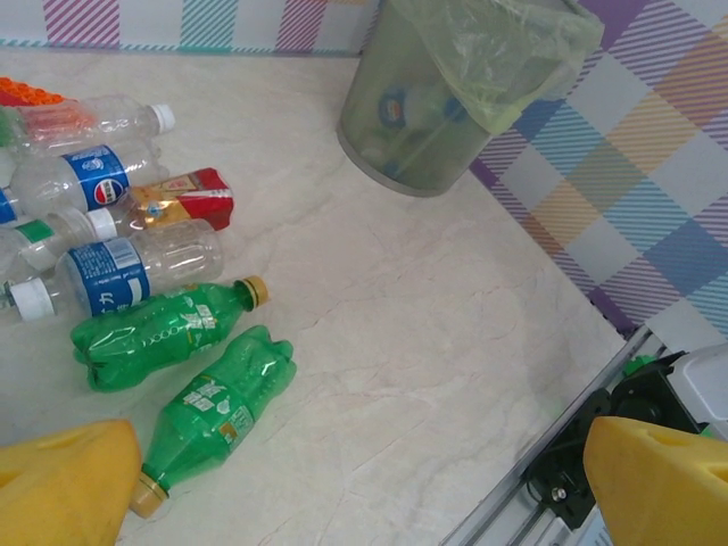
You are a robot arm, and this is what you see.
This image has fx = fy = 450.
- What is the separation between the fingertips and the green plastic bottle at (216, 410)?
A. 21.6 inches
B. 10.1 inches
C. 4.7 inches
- B
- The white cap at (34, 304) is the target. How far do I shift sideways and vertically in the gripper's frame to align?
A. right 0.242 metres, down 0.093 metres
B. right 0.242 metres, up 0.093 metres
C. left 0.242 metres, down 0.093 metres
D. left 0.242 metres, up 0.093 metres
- C
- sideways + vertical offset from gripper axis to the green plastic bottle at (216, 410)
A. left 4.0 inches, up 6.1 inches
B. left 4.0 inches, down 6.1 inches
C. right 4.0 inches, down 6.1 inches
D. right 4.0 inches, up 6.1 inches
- B
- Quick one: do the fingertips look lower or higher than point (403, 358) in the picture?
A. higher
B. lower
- B
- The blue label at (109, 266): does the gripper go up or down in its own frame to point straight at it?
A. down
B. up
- A
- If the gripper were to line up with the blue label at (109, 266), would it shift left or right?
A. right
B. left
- B
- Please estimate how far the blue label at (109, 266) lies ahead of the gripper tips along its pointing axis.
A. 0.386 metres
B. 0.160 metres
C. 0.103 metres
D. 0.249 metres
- D
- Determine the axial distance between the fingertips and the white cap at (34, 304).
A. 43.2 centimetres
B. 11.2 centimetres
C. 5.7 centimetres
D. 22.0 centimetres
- D
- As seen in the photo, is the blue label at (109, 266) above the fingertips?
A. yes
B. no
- A
